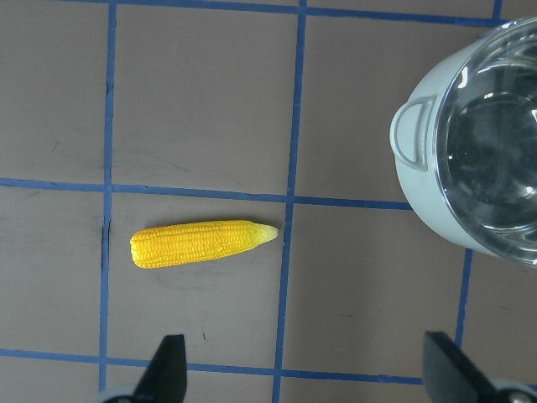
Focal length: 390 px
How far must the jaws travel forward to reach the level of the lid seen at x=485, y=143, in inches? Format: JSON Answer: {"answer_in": 12.0}
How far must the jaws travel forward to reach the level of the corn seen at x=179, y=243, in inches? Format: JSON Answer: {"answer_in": 12.1}
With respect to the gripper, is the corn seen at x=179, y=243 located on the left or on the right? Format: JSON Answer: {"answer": "left"}
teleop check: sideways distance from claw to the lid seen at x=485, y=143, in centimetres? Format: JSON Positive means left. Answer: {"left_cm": -23.9}
